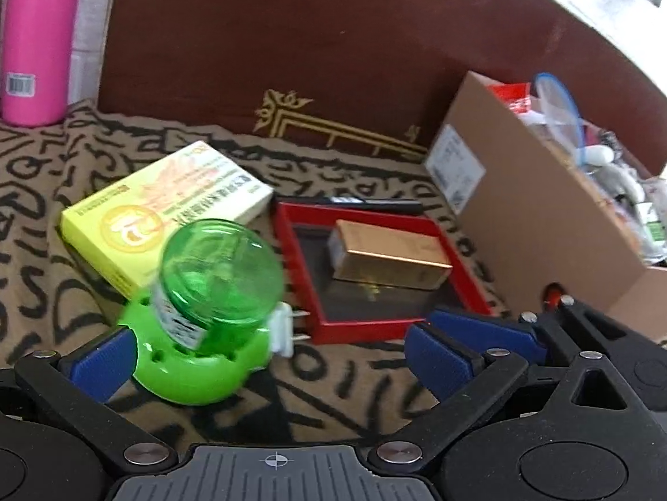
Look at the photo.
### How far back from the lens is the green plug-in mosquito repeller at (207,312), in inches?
5.4in

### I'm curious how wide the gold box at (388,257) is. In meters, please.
0.039m

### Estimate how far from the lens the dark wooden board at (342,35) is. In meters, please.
0.373m

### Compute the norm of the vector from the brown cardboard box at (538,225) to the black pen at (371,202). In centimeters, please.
13.6cm

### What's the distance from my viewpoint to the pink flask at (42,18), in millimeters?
282mm

